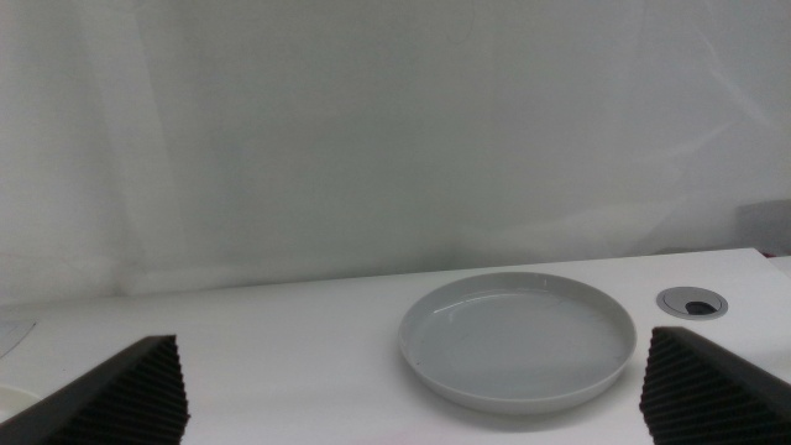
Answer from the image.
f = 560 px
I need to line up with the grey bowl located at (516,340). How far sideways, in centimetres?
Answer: right: 9.1
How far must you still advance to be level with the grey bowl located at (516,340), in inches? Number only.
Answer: 11.8
